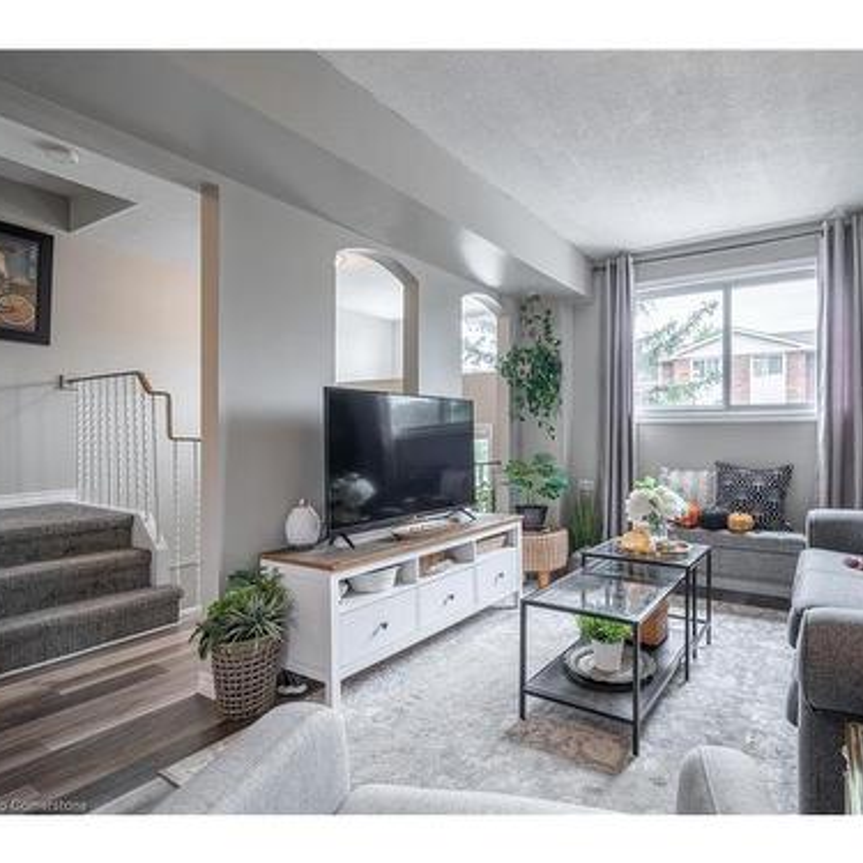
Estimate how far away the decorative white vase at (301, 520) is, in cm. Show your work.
Edges: (303, 499), (303, 547)
Real size ≈ 21.3 cm
Size in pixels = 547 − 499 = 48 px
Focal length ≈ 530 px
Depth = focal length × real size / size in pixels = 530 × 21.3 / 48 = 235.2 cm
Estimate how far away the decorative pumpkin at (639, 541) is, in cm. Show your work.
Edges: (619, 540), (654, 541)
Real size ≈ 17.3 cm
Size in pixels = √((654 − 619)² + (541 − 540)²) = 35 px
Depth = focal length × real size / size in pixels = 530 × 17.3 / 35 = 262.0 cm
